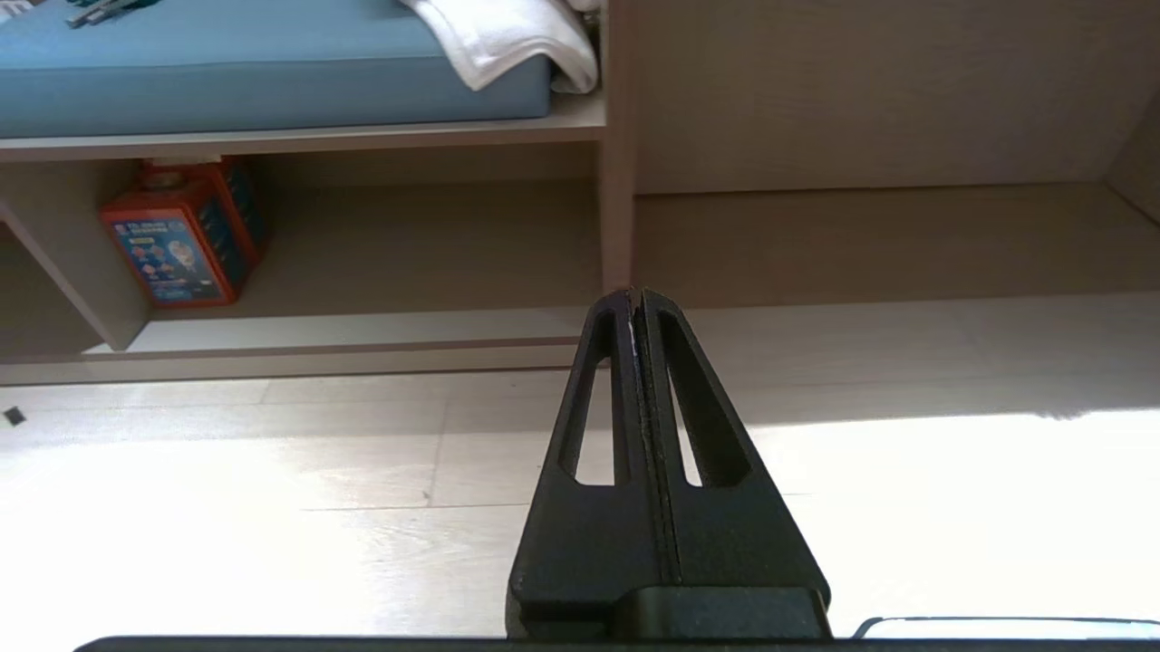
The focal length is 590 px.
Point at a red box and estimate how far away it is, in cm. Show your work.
Location: (167, 223)
Endpoints: (150, 189), (211, 305)
Span in pixels = sqrt((211 - 150)**2 + (305 - 189)**2) = 131 px
True span ~ 20.2 cm
Distance = focal length * true span / span in pixels = 590 * 20.2 / 131 = 91.0 cm
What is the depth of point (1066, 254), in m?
1.18
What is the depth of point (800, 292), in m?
1.12
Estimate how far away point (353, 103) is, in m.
0.70
